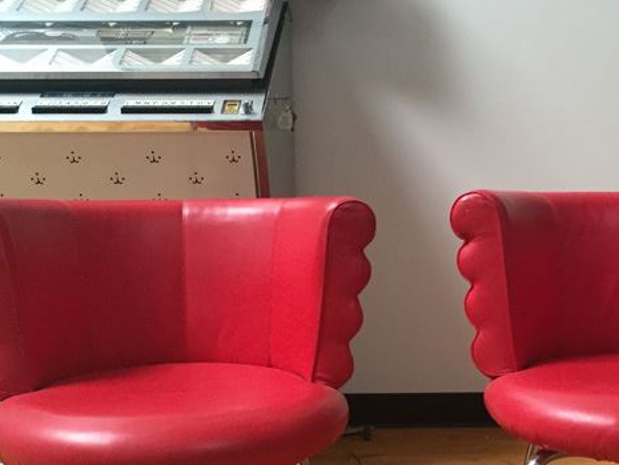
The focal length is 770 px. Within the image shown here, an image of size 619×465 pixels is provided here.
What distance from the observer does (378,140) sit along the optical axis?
2.26m

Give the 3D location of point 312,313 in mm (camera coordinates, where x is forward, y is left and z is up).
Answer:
(1206, -5, -127)

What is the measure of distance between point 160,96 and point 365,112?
0.69m

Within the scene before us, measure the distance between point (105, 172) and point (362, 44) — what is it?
2.75ft

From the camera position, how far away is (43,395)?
1.15 meters

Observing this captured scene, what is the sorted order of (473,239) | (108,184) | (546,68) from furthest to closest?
(546,68)
(108,184)
(473,239)

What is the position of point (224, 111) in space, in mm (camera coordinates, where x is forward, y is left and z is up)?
(1722, 177, 256)

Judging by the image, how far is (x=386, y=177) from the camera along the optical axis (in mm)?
2259

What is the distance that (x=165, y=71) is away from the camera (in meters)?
1.77

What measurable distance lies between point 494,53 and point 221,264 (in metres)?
1.21

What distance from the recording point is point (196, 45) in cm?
185

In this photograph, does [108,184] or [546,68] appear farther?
[546,68]

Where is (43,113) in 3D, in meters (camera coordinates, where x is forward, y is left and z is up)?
(1.77, 0.56, 0.25)

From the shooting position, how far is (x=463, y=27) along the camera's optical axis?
2.21 metres

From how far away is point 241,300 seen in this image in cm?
135

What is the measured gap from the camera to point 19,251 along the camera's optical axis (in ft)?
3.99

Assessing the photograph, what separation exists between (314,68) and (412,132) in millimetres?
328

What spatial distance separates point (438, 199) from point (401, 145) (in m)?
0.19

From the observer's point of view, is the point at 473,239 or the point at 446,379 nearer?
the point at 473,239

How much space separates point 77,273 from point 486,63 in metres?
1.37

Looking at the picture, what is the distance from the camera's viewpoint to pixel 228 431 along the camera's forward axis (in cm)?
100

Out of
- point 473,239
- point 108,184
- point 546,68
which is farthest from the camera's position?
point 546,68

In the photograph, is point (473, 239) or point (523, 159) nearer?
point (473, 239)
